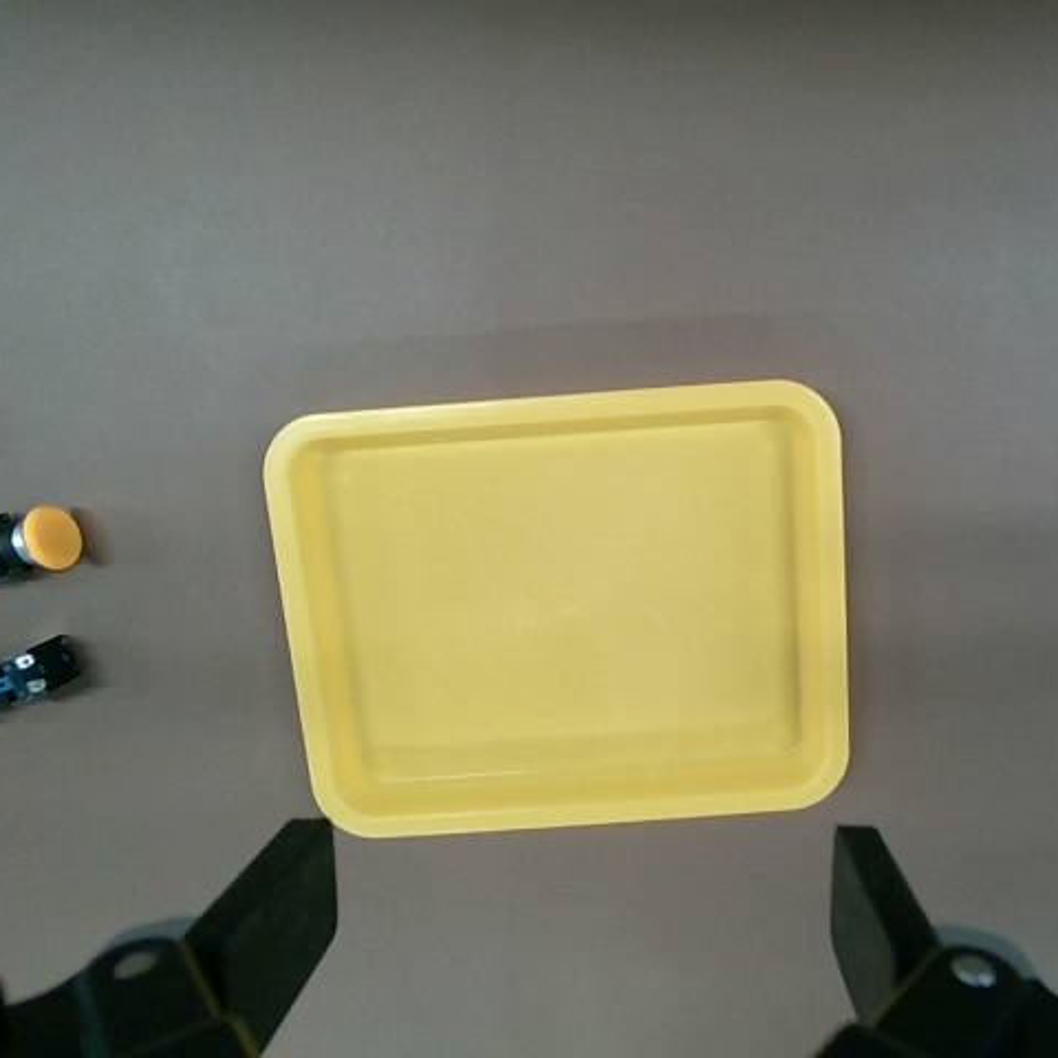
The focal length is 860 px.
**Question:** width of the tray seen at [563, 605]?
**Answer:** 330 mm

**Question:** How far away does the yellow-orange cap seen at [54, 541] sit from the point where this was shot?
**Answer:** 502 mm

